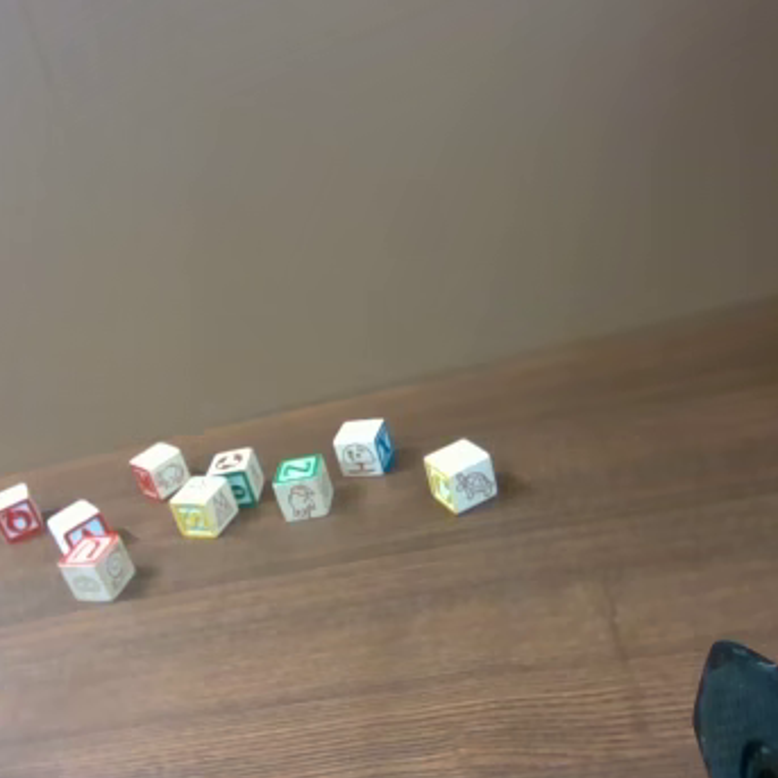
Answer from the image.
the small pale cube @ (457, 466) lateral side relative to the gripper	Right
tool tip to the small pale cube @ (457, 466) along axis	12.4 inches
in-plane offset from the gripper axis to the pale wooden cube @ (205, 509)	Left 3.6 inches, then down 7.5 inches
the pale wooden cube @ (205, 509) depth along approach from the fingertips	13.4 inches
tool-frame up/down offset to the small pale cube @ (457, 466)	Down 5.6 inches
